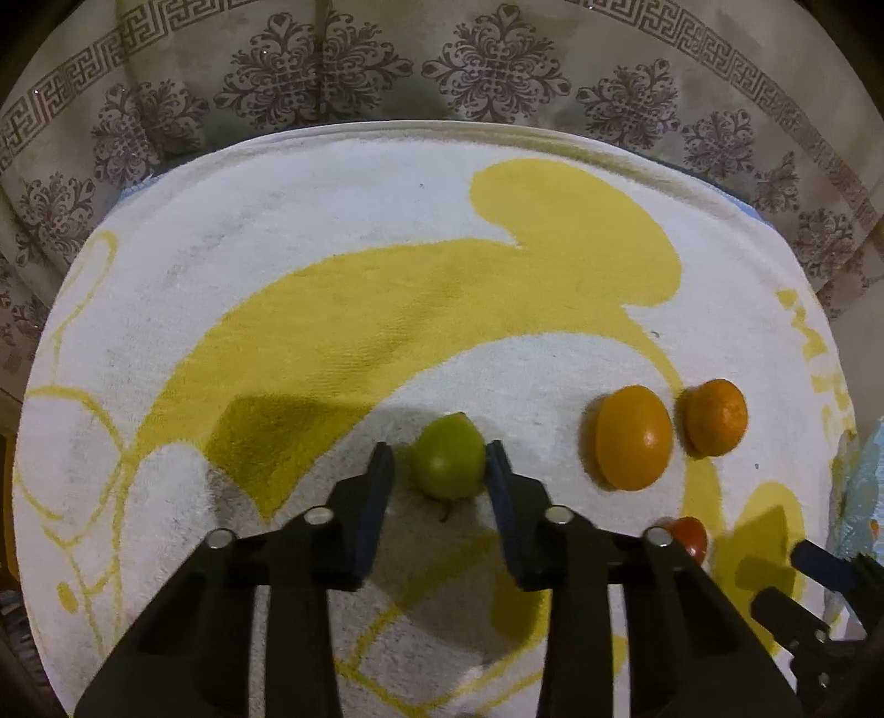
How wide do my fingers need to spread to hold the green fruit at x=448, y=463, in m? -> 0.030 metres
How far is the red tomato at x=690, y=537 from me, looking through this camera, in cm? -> 10.0 centimetres
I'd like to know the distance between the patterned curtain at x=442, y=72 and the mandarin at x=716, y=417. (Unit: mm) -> 319 millimetres
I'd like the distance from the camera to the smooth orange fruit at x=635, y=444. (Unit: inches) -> 4.3 inches
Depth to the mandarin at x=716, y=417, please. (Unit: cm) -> 11.8 centimetres
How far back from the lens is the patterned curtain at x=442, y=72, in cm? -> 21.3 centimetres
